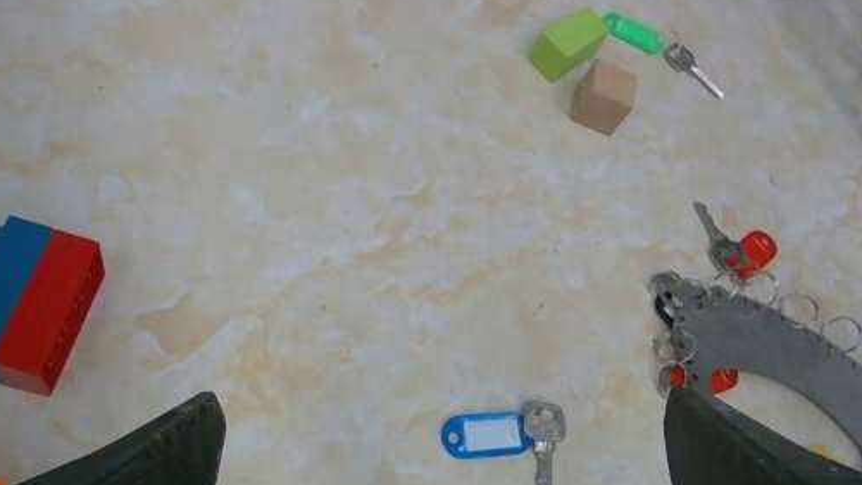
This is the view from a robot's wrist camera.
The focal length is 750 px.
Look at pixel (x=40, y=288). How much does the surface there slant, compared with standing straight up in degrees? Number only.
88
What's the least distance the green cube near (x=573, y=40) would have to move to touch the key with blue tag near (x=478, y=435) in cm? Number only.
22.9
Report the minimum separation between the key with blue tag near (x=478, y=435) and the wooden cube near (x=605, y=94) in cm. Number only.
20.2
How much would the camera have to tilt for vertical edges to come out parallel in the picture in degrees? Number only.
57
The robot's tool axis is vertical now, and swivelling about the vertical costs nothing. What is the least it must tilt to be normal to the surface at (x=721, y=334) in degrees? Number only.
3
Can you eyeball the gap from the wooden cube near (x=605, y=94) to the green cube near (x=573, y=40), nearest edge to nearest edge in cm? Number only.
1.1
